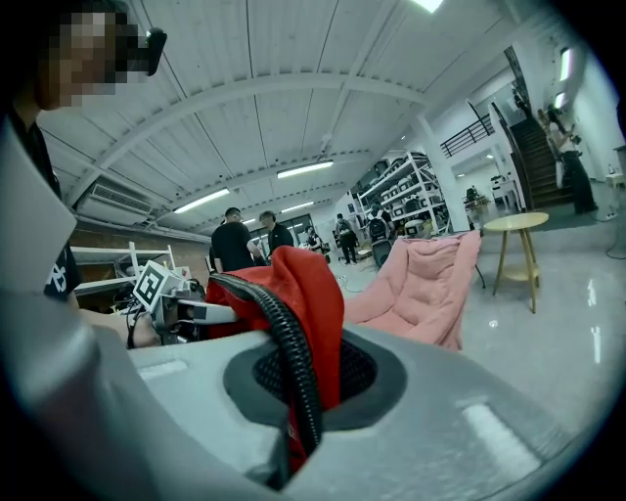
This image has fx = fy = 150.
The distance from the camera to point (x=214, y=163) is 207.5 cm.
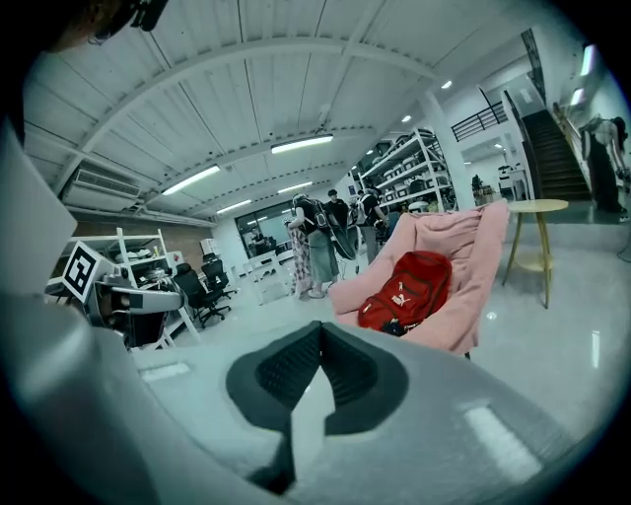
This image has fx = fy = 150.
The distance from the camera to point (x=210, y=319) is 237.4 cm.
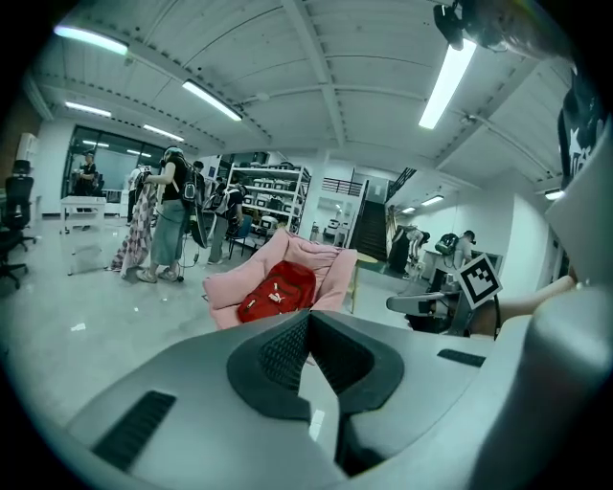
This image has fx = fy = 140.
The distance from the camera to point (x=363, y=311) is 186.8 cm.
